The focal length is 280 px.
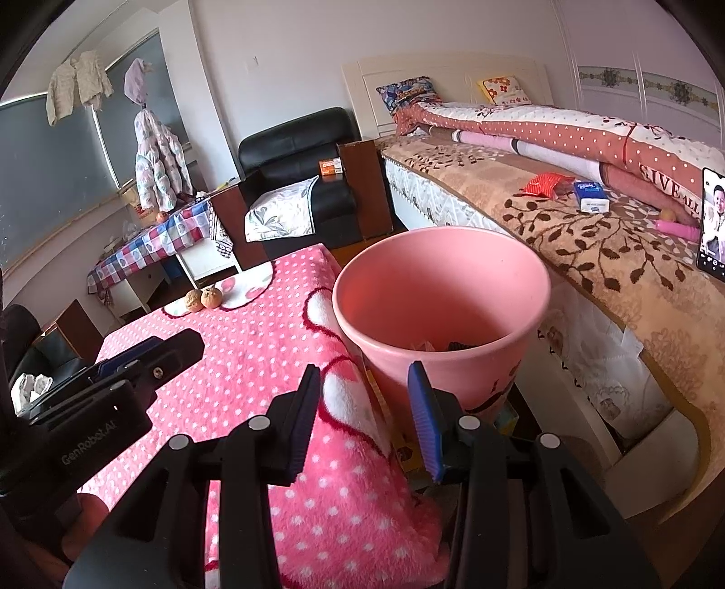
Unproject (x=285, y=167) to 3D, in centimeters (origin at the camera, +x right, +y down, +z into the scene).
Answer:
(-50.6, -85.3, 162.8)

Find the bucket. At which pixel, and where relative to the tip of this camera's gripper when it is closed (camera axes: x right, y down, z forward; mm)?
[440,295], offset (109, -42, 263)

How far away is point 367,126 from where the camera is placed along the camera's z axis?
1651mm

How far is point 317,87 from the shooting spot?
5.108 ft

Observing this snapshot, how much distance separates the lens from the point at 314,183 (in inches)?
56.63

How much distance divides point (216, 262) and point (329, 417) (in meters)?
1.63

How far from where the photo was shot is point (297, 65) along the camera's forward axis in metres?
1.43

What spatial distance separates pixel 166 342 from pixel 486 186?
0.60 m

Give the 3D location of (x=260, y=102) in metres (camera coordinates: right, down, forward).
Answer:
(-0.749, -1.429, 1.555)

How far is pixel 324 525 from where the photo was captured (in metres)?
0.14

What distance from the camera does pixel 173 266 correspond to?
191.1 centimetres

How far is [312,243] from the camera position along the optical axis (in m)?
1.47

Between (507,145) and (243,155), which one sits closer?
(507,145)

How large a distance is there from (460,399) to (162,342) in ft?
0.79

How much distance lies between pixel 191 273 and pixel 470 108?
1.80 metres

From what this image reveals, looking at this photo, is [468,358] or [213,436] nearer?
[468,358]

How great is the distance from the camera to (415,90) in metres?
1.45

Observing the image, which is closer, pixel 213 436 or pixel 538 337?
pixel 213 436
